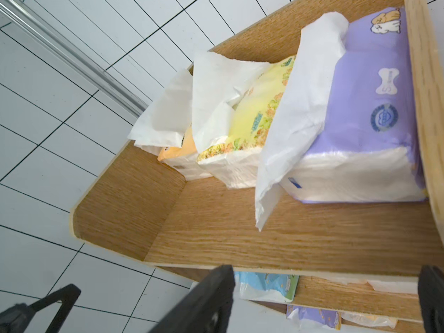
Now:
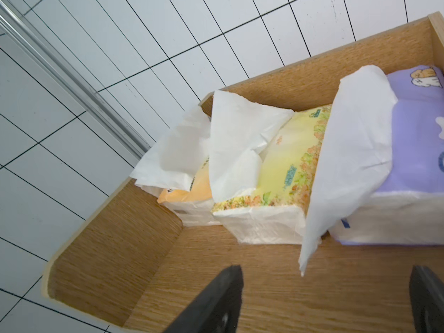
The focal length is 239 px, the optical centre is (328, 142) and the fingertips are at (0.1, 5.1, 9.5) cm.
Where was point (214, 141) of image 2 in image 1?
[195, 99]
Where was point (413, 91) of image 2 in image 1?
[367, 41]
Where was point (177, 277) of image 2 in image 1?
[182, 220]
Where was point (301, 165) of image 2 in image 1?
[266, 111]
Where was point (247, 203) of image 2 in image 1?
[223, 150]
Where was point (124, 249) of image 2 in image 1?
[134, 200]
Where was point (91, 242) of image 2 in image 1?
[103, 194]
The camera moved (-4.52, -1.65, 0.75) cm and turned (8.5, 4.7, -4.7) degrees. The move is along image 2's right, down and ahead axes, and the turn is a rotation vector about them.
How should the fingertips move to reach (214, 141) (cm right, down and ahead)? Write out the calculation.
Match in image 1: (195, 99)
Lens distortion: small
Without the rotation = (195, 99) rotated by (-8.5, -4.7, 4.7) degrees = (174, 122)
Disparity in x = 174 − 214 = -40 px
Pixels from centre = 174 − 328 = -154 px
Depth = (focal length × move right − pixels from centre × move ahead) ÷ disparity = (239 × (-4.52) − (-154) × 0.75) ÷ (-40) = (-1080.28 − (-115.5)) ÷ (-40) = -964.78 ÷ (-40) = 24.1 cm
Right of the camera = (x − centre x) × depth ÷ focal length = (214 − 328) × 24.1 ÷ 239 = -11.5 cm
Down from the camera = (y − centre y) × depth ÷ focal length = (141 − 142) × 24.1 ÷ 239 = -0.1 cm
From the fingertips = (right, down, depth) − fingertips = (-11.5, -0.1, 24.1) − (0.1, 5.1, 9.5) = (-11.6, -5.2, 14.6) cm
Is that point where the fingertips would close? no
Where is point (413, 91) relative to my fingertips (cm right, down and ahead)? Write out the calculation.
Match in image 1: (367, 41)
Lens distortion: small
Without the rotation = (367, 41) rotated by (-8.5, -4.7, 4.7) degrees = (352, 84)
Disparity in x = 352 − 413 = -61 px
Pixels from centre = 352 − 328 = 24 px
Depth = (focal length × move right − pixels from centre × move ahead) ÷ disparity = (239 × (-4.52) − 24 × 0.75) ÷ (-61) = (-1080.28 − 18) ÷ (-61) = -1098.28 ÷ (-61) = 18.0 cm
Right of the camera ≈ 6.4 cm
Down from the camera ≈ -3.6 cm
From the fingertips = (right, down, depth) − fingertips = (6.4, -3.6, 18.0) − (0.1, 5.1, 9.5) = (6.3, -8.7, 8.5) cm
Is that point where the fingertips would close? no
